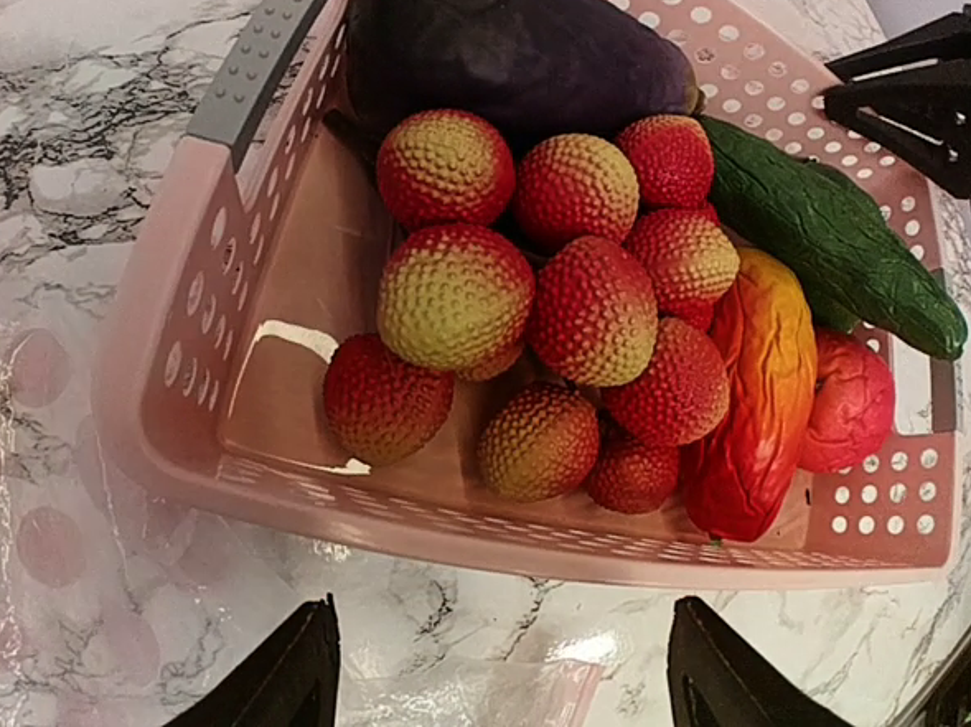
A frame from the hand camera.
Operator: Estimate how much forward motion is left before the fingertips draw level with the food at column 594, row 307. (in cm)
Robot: 6.2 centimetres
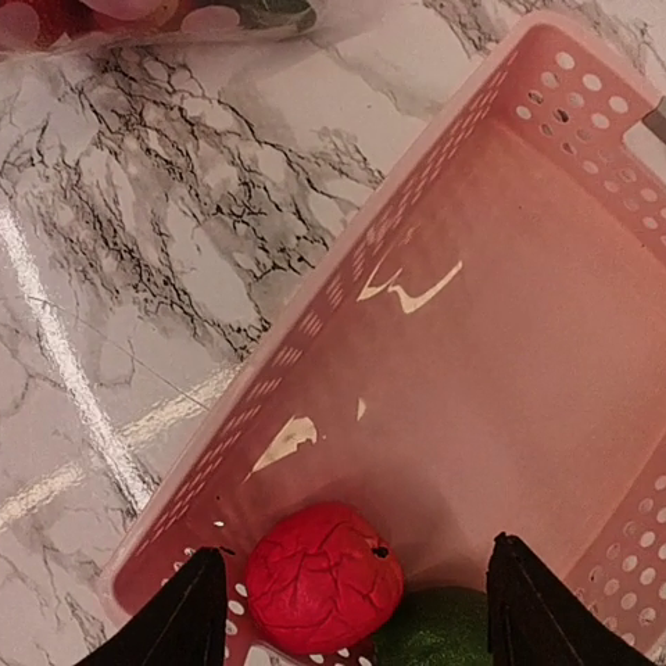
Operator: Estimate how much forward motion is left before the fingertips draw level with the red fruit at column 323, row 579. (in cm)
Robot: 4.4 centimetres
